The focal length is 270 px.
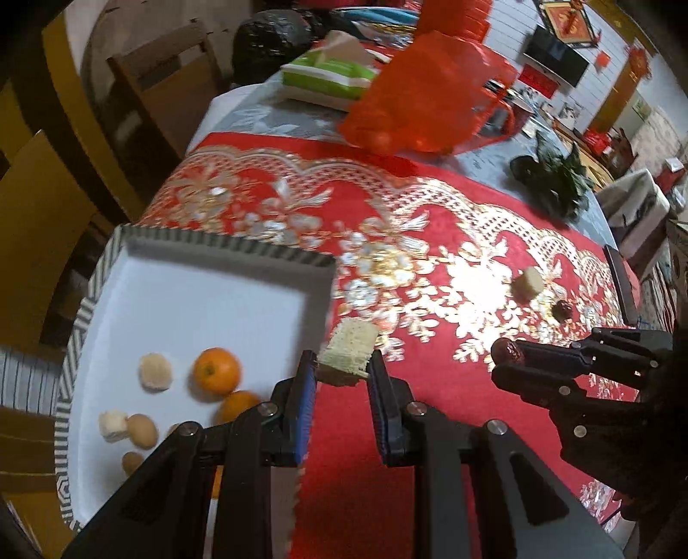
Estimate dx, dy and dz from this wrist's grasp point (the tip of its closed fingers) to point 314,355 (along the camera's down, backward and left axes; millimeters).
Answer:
(-6, 19, 12)

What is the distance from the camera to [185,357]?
18.0cm

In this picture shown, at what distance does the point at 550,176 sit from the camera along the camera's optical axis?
0.977 feet

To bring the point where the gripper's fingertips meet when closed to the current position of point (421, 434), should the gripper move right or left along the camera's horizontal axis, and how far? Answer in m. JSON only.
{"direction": "right", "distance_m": 0.024}

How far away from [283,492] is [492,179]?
1.503 ft

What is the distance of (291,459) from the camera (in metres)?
0.07

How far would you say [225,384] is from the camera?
0.15 m

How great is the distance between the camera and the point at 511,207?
0.987 feet

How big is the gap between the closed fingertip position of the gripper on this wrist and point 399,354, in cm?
8.7

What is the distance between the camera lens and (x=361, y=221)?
25.5 centimetres

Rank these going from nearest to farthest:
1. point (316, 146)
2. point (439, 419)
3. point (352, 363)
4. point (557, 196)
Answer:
1. point (439, 419)
2. point (352, 363)
3. point (316, 146)
4. point (557, 196)

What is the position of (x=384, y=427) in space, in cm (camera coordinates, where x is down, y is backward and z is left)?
(4.3, -7.4, -1.3)

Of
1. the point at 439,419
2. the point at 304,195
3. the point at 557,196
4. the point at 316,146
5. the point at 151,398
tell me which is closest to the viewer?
the point at 439,419

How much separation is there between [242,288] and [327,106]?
1.088 ft

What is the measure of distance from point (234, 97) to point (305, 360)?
32.05 inches

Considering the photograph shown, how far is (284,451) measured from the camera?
6.5cm

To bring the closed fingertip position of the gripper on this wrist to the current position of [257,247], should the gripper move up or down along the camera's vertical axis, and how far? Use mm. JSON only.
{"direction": "up", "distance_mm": 67}

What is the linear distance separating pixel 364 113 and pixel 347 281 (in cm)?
20.6

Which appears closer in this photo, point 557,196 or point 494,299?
point 494,299

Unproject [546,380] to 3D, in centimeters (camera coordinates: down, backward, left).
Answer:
(4.8, -10.3, -10.8)

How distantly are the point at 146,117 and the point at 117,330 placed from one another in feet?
1.89

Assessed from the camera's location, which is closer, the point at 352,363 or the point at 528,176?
the point at 352,363

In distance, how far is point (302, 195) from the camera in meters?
0.26

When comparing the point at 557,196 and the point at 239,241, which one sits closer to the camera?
the point at 239,241

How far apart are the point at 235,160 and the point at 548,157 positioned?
18.07 inches

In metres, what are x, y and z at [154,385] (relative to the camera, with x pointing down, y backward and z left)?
(0.072, -0.154, 0.142)

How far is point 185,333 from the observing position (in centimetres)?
18.8
